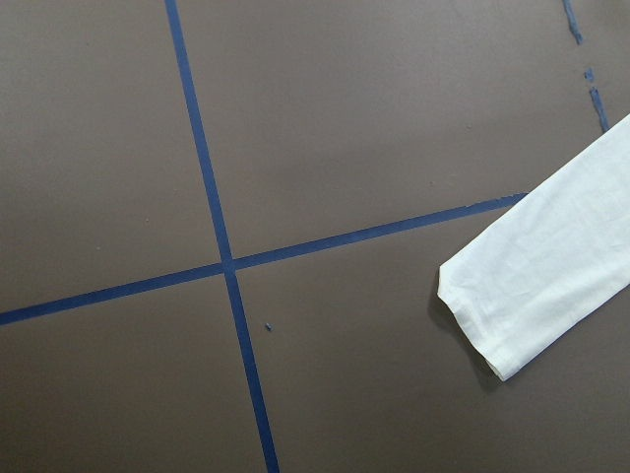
Q: Report the depth value at the spot at [246, 79]. Roughly is fine.
A: approximately 43 cm
Q: Camera-to-spot at [393, 235] range? Roughly is fine.
A: approximately 43 cm
Q: distance from camera to the spot at [536, 410]? Roughly is fine.
A: approximately 42 cm
Q: Guess how far the spot at [466, 389] is from the lens. Roughly is fine.
A: approximately 41 cm
Q: Report the depth value at the spot at [475, 257]. Roughly is fine.
A: approximately 43 cm
Q: Give the 3D distance separating the spot at [536, 410] and the spot at [466, 389]. Roughly is fine.
A: approximately 7 cm
Q: Tell me how far into the scene the spot at [316, 49] sits, measured from the camera. Roughly is fine.
A: approximately 44 cm
Q: Distance between the spot at [393, 235] and the spot at [316, 49] please
Roughly is fine.
A: approximately 19 cm
